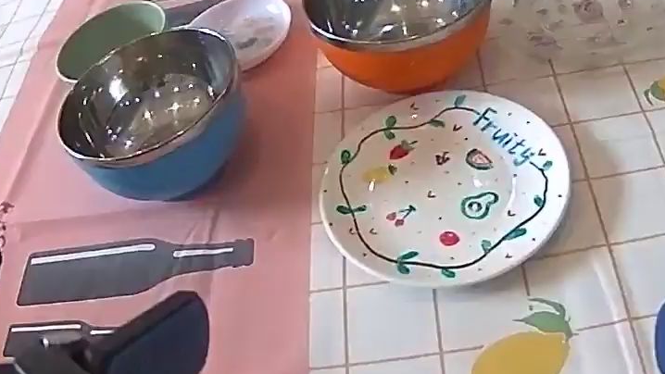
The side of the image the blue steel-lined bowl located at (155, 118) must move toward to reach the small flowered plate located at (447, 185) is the right.
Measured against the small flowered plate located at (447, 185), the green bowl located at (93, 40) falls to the left in the image.
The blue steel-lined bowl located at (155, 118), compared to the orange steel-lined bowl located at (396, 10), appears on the left side in the image.
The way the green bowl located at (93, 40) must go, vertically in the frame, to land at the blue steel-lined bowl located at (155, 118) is down.
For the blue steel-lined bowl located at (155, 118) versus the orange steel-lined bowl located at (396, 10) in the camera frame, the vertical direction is down.
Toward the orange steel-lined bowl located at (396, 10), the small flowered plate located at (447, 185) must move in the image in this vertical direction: up.
